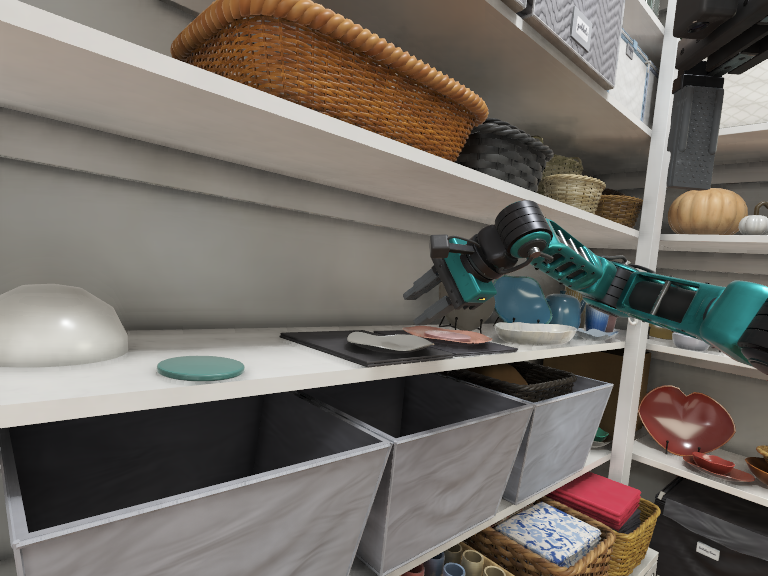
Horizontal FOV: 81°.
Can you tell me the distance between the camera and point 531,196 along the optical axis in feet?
2.87

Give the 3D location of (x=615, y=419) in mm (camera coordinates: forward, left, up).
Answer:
(1308, -673, -382)

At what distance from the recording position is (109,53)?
0.39 meters

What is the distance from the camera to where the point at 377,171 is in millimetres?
746

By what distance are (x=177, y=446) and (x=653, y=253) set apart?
1.28m

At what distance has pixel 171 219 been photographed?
0.75m

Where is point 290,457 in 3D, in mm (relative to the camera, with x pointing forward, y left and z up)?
(764, 159, -288)

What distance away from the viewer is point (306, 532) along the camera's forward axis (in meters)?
0.56

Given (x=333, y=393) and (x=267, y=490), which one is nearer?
(x=267, y=490)

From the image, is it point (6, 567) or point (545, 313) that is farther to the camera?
point (545, 313)

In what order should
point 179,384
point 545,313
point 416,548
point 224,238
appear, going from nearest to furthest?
1. point 179,384
2. point 416,548
3. point 224,238
4. point 545,313

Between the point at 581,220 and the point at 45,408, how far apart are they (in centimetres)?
104.8

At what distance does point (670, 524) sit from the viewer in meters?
1.25

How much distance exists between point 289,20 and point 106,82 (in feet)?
0.67

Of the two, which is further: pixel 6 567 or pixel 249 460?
pixel 249 460

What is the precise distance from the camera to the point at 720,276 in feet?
4.81

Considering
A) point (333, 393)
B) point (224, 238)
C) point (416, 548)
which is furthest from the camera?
point (333, 393)

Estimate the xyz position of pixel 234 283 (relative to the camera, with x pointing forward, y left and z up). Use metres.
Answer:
(0.837, 0.278, 0.008)

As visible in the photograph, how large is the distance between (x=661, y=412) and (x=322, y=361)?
4.123 feet

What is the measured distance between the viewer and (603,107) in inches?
43.27

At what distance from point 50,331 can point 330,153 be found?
1.342 feet

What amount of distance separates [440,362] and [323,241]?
1.262 feet

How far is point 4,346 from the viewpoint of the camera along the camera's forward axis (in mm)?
468
